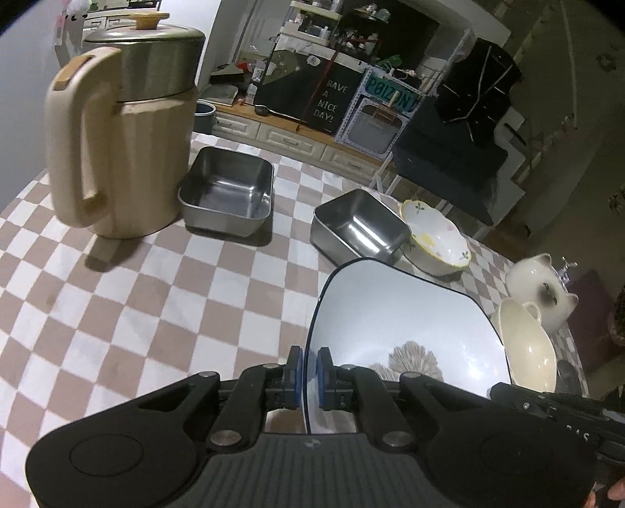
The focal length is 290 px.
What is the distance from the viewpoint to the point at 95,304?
8.82 inches

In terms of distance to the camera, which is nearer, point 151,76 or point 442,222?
point 151,76

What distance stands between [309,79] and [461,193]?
130.9 centimetres

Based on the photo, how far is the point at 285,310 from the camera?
0.307 metres

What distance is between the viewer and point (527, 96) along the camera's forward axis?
4.240 feet

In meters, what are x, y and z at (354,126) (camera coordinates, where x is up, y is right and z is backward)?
(1.080, 0.288, -1.769)

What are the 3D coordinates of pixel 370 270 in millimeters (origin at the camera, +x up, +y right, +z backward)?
(10, 43, -211)

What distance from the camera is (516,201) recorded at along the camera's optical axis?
1987 mm

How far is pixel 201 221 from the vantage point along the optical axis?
0.303 meters

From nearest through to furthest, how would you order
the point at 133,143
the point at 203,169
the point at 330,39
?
1. the point at 133,143
2. the point at 203,169
3. the point at 330,39

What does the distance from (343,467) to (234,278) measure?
0.897 feet

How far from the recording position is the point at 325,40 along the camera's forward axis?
4.529ft

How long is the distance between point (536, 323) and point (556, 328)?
141mm

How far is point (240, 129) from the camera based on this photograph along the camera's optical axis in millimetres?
1789

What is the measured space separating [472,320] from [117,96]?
1.157ft

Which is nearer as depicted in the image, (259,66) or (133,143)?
(133,143)

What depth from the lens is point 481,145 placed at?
1641 millimetres

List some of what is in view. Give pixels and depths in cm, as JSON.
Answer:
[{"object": "beige kettle", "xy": [121, 133], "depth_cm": 18.1}, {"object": "checkered tablecloth", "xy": [156, 297], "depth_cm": 25.7}]
